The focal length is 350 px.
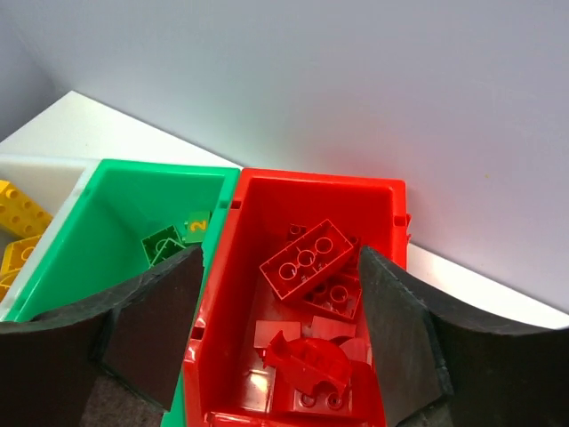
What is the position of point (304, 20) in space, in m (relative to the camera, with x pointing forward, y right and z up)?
(0.194, 0.007, 0.107)

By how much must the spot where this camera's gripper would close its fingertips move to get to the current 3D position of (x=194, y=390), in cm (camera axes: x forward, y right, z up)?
(4.3, -4.9, -8.1)

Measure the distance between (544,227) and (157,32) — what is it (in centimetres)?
30.9

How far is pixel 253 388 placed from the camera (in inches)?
9.11

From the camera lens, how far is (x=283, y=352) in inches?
8.10

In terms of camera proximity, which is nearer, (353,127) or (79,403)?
(79,403)

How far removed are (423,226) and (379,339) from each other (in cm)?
17.9

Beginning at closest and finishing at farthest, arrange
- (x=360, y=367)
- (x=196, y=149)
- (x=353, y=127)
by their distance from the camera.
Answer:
(x=360, y=367)
(x=353, y=127)
(x=196, y=149)

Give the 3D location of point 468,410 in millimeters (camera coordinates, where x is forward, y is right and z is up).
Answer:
(62, 32, -35)

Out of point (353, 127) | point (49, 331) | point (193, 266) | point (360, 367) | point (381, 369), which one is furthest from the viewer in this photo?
point (353, 127)

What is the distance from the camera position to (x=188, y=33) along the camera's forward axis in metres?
0.258

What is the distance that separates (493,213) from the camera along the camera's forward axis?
0.733ft

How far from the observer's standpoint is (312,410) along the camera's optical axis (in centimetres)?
20.2

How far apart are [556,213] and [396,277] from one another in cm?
15.3

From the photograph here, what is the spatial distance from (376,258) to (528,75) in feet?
0.359

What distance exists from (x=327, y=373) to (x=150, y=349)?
12.9cm

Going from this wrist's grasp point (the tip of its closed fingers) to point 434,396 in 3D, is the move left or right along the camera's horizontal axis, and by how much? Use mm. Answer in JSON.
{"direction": "right", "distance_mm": 34}

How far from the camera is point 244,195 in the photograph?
0.803ft

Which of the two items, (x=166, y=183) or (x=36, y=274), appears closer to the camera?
(x=36, y=274)

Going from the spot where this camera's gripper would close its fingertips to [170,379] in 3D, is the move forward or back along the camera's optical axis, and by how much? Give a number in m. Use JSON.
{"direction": "back", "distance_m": 0.035}

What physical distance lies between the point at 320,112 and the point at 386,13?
85 millimetres

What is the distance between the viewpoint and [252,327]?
0.838 feet

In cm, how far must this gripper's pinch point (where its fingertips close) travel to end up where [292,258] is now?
10.8

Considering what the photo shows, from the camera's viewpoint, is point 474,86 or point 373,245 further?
point 373,245

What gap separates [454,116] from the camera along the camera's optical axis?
187mm

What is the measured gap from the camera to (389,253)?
0.216 m

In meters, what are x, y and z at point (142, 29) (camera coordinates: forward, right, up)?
(0.287, -0.123, 0.151)
